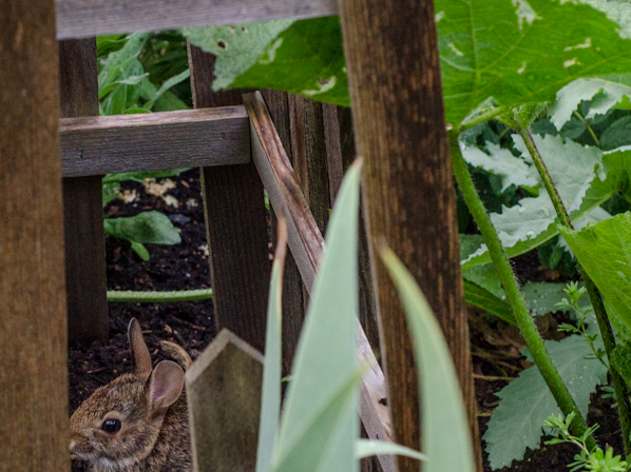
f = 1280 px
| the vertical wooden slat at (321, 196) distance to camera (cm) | 78.7 |
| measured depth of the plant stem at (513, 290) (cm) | 66.9 |
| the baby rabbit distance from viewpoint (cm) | 89.4 |
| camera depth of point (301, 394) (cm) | 48.7 |
